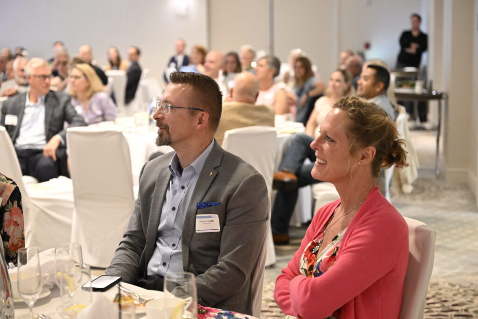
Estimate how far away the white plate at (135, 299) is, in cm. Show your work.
Edges: (105, 291), (161, 295)
True size ≈ 16.0 cm
Apparent size = √((161 − 105)² + (295 − 291)²) = 56 px
Focal length ≈ 540 px
Depth = focal length × true size ÷ apparent size = 540 × 16.0 ÷ 56 = 154.3 cm
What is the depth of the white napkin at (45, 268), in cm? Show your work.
Edges: (8, 270), (54, 270)
True size ≈ 12.7 cm
Apparent size = 54 − 8 = 46 px
Depth = focal length × true size ÷ apparent size = 540 × 12.7 ÷ 46 = 149.1 cm
